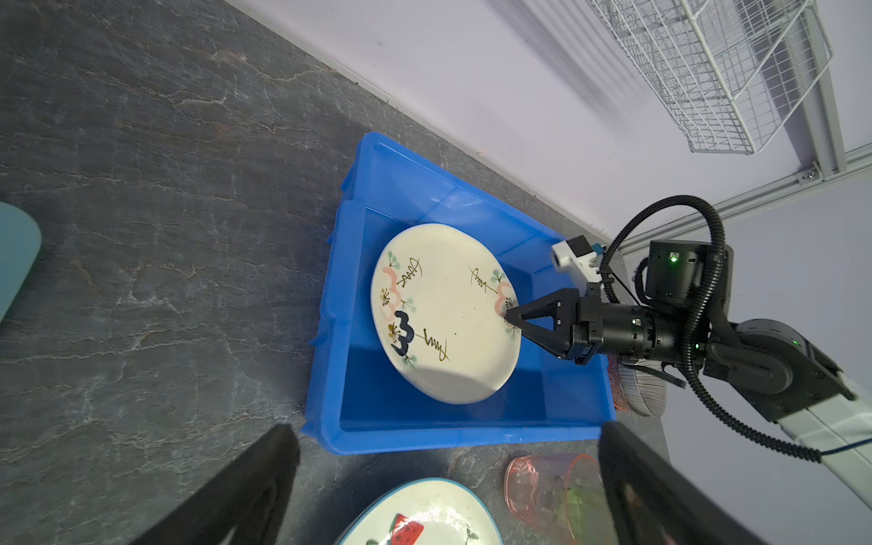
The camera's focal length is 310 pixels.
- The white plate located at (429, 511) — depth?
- 11.1 in
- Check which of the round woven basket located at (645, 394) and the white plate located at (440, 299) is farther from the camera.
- the round woven basket
